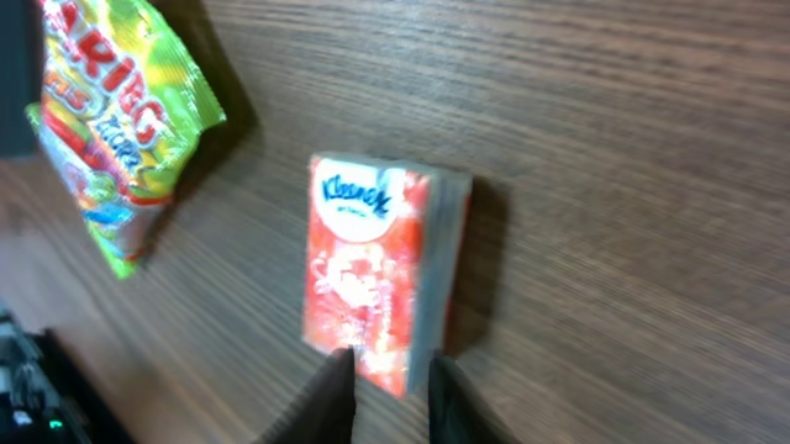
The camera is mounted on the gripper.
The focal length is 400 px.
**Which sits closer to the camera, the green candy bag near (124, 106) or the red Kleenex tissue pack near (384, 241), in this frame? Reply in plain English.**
That would be the red Kleenex tissue pack.

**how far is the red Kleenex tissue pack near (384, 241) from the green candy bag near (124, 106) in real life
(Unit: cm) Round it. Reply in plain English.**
roughly 17cm

